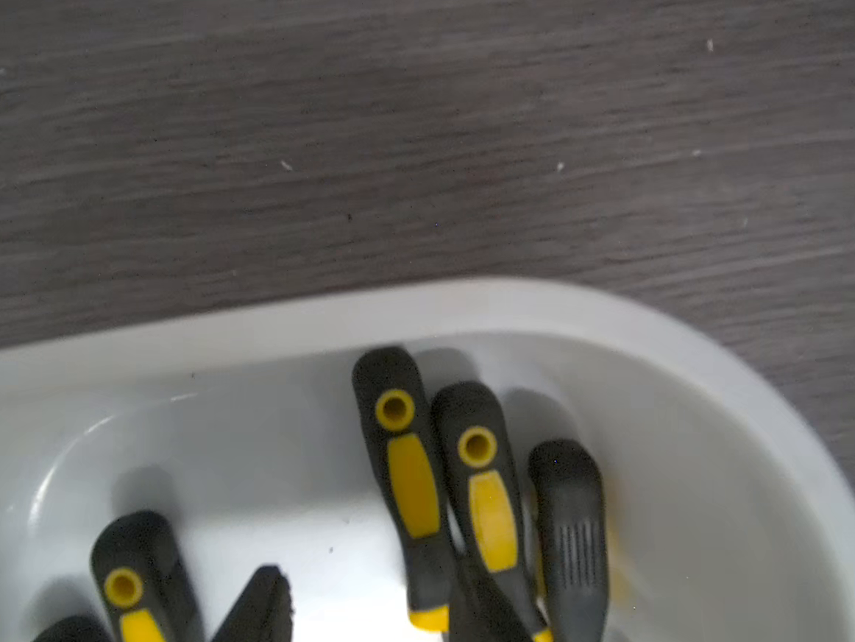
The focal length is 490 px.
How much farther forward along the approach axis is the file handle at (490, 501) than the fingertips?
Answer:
about 1.5 centimetres
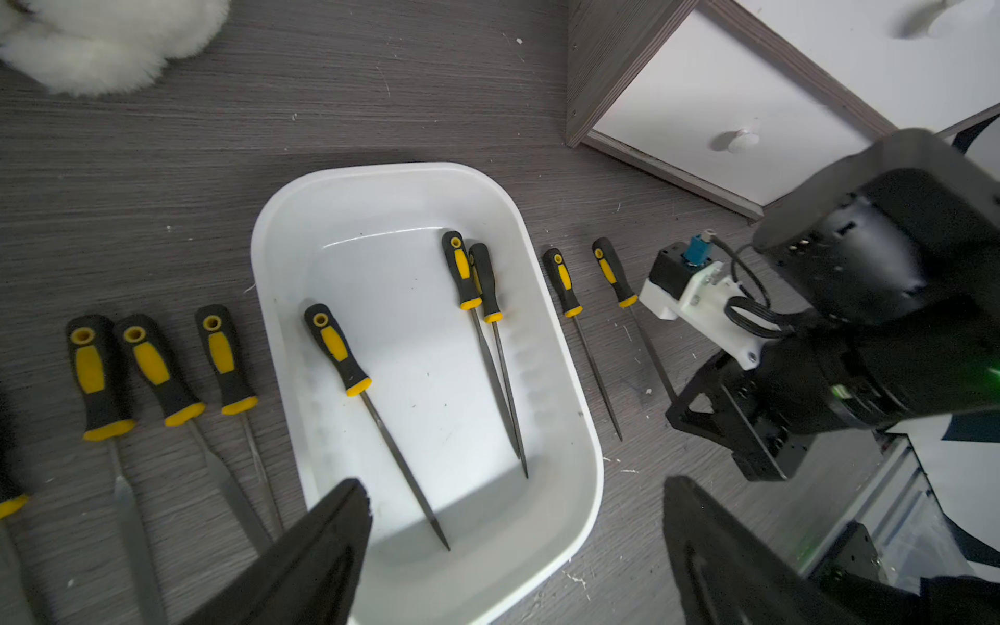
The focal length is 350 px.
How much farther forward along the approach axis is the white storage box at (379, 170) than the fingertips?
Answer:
about 16.6 centimetres
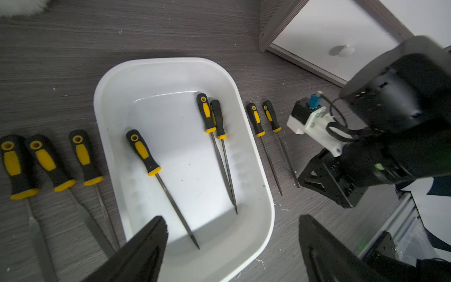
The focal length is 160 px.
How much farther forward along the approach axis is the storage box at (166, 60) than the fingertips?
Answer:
about 14.5 centimetres
